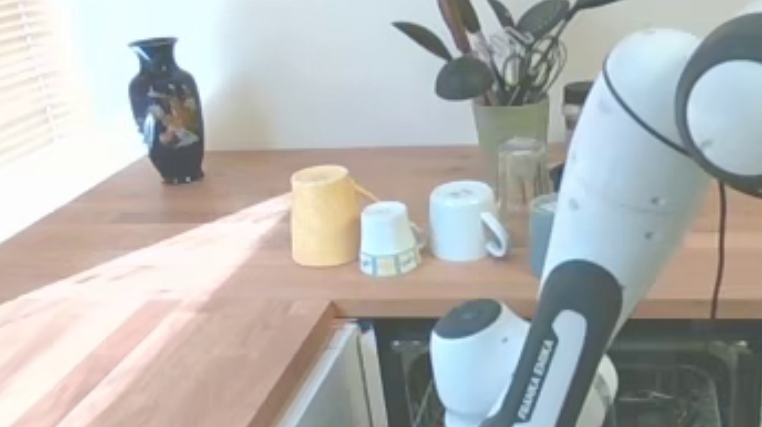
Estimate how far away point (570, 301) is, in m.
0.675
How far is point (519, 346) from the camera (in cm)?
82.4
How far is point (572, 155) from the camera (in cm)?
68.8
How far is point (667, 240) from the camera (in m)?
0.677
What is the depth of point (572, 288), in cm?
67.1
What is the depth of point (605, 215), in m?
0.666
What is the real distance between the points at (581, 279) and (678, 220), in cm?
8.7
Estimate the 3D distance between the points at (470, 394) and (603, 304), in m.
0.220
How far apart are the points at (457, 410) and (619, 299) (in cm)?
25.4
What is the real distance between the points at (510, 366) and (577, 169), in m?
0.238
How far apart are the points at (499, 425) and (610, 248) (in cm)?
18.9
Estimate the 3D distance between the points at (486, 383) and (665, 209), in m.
0.270
